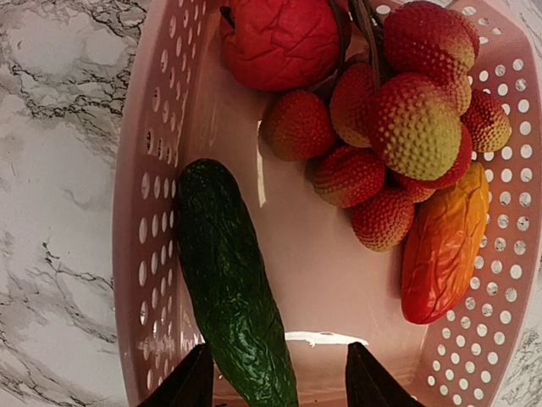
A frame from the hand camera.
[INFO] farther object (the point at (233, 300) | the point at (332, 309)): The point at (332, 309).
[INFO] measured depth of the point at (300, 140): 13.4 centimeters.
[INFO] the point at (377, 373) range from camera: 6.9 centimeters.
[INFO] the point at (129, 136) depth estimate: 7.5 centimeters.
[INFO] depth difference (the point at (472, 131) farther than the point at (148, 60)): 6.7 centimeters.
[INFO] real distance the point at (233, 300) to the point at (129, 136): 8.5 centimeters.
